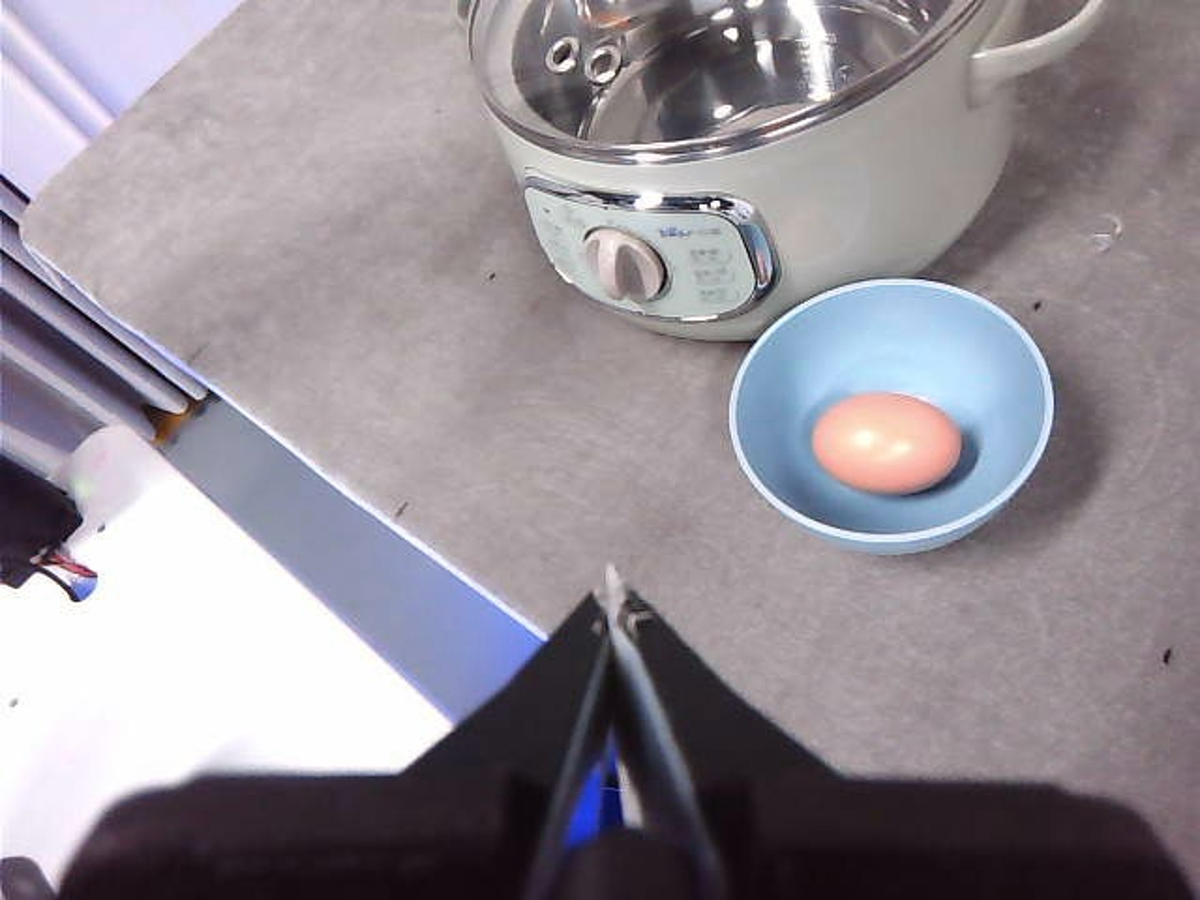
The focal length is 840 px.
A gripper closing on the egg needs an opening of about 58 mm.
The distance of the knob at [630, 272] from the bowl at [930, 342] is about 133 mm.
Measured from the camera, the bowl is 368 mm away.
